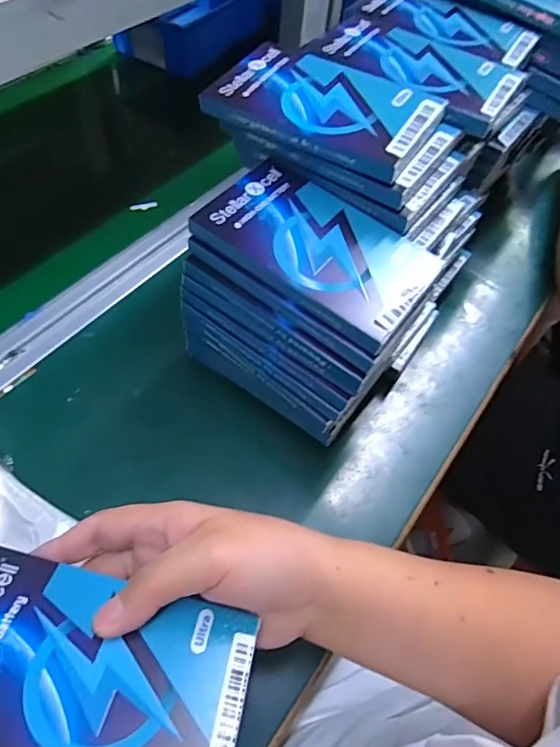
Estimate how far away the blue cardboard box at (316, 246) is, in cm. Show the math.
Opposite edges: (228, 188), (414, 311)
Actual span ~ 13.1 cm
Span in the image = sqrt((414 - 228)**2 + (311 - 188)**2) = 223 px
Focal length ~ 510 px
Depth = focal length * actual span / span in the image = 510 * 13.1 / 223 = 30.0 cm
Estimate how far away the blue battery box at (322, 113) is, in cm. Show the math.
Opposite edges: (229, 71), (423, 143)
Actual span ~ 13.0 cm
Span in the image = sqrt((423 - 229)**2 + (143 - 71)**2) = 207 px
Depth = focal length * actual span / span in the image = 510 * 13.0 / 207 = 32.0 cm
